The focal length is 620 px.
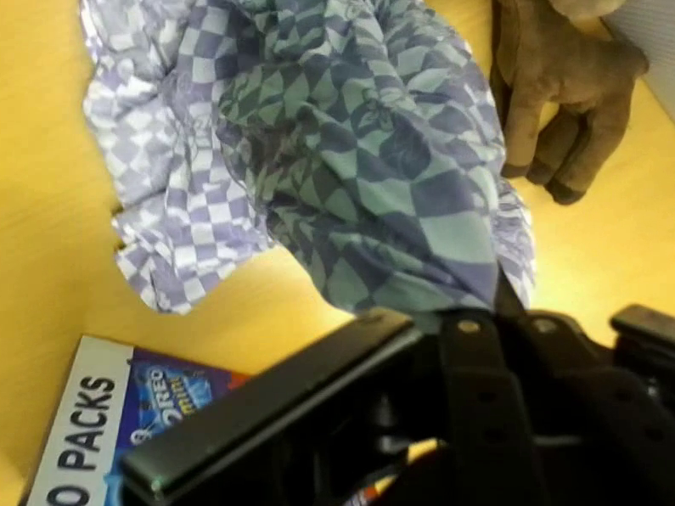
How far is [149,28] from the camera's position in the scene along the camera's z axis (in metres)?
0.401

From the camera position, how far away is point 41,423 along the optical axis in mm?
530

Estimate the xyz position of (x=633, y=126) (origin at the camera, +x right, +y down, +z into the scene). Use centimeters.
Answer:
(24.4, -10.5, 49.9)

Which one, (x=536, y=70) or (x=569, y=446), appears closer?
(x=569, y=446)

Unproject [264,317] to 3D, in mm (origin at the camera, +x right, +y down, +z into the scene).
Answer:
(-60, 54, 521)

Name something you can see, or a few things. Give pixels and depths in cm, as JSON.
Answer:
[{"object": "brown toy moose", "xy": [563, 58], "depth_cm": 41.1}]

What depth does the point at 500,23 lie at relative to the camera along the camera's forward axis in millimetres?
426

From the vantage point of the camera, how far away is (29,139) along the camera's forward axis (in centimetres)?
43.4

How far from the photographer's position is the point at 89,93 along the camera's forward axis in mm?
413

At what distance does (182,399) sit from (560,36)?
0.375 metres

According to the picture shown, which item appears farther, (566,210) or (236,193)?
(566,210)

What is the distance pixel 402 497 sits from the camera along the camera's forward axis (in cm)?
8.7

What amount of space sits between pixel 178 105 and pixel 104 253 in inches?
5.23

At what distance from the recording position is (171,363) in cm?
50.9

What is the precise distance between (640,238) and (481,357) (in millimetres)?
503

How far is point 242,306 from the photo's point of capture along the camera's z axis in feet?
1.681

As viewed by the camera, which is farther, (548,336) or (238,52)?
(238,52)

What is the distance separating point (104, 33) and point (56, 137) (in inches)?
3.15
